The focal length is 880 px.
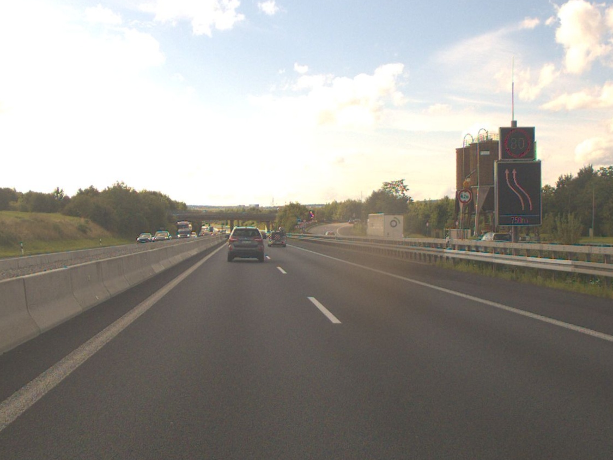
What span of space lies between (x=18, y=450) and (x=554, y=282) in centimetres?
2198

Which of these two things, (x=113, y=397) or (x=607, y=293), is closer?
(x=113, y=397)

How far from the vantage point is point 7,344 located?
1085 centimetres

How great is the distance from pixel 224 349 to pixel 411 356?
7.97ft

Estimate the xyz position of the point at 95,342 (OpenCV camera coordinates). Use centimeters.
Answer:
(-287, 146, 1188)

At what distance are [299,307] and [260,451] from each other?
1160 cm

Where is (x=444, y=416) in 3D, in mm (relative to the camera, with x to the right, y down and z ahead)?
(1163, 1505, 7491)

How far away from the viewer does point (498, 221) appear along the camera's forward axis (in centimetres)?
3528

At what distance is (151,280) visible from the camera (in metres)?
26.5

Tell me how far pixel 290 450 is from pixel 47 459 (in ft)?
5.48

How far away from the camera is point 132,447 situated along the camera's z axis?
20.5 feet

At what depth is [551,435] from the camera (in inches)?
269

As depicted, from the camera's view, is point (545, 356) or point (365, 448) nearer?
point (365, 448)

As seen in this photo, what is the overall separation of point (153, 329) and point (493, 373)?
5894 millimetres

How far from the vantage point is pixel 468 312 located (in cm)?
1705

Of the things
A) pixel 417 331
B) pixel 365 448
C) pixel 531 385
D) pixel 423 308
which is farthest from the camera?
pixel 423 308

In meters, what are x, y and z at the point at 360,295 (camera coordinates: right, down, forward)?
(1.30, 1.51, 21.30)

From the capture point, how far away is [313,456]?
6.00 m

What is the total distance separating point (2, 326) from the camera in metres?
11.0

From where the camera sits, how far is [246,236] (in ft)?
140

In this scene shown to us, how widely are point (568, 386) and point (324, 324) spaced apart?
6.20 metres

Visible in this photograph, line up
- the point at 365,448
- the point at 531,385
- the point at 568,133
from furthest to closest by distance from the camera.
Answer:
1. the point at 568,133
2. the point at 531,385
3. the point at 365,448

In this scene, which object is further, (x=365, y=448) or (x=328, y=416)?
(x=328, y=416)
